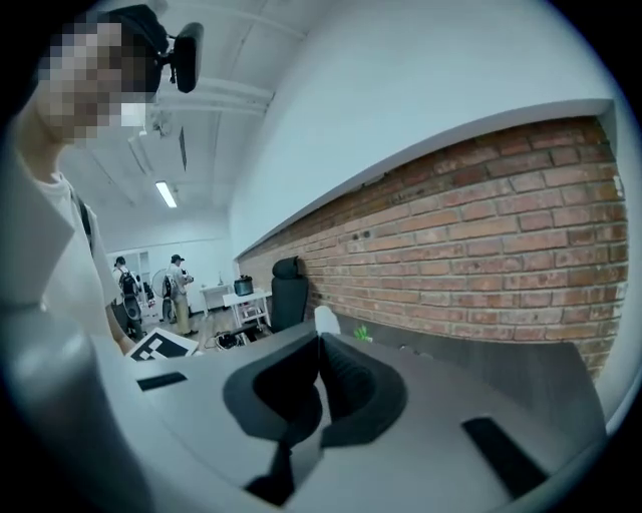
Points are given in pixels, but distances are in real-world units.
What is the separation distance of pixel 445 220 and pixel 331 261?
0.628 metres

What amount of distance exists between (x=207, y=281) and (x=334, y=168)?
4.594 meters

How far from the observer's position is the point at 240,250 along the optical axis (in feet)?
9.148

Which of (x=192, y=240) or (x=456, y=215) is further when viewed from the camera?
(x=192, y=240)

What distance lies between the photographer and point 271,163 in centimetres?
115.9

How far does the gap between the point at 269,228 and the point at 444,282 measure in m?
1.310

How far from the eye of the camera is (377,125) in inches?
16.49

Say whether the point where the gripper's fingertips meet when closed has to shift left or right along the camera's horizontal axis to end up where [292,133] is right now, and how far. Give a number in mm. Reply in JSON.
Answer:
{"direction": "left", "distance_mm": 202}

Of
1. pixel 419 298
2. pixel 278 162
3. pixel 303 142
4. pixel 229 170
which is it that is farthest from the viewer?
pixel 229 170

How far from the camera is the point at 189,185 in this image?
8.341 feet

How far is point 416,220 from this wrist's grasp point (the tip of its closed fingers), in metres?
0.570

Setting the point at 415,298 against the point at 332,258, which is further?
the point at 332,258

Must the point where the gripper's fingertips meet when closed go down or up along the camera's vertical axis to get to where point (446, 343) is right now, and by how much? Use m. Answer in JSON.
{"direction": "down", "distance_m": 0.253}

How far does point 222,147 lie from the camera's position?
1.897 m

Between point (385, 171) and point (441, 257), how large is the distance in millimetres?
385

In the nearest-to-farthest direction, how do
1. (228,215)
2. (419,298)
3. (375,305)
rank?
1. (419,298)
2. (375,305)
3. (228,215)

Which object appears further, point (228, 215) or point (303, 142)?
point (228, 215)

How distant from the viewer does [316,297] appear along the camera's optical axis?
1089 mm

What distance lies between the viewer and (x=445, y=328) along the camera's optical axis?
44.5cm

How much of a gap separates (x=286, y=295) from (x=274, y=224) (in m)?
0.581

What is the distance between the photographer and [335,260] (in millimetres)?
885

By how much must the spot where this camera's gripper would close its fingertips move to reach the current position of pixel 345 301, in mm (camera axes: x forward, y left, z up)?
(750, -140, -207)

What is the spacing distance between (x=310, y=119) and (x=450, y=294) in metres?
1.097

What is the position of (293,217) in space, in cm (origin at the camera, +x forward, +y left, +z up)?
(101.1, 20.4, 27.0)

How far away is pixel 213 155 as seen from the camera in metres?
2.004

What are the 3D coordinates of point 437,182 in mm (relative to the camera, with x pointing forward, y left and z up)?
(421, -403, 260)

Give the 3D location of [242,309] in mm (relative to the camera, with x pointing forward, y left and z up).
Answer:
(1625, 965, -627)
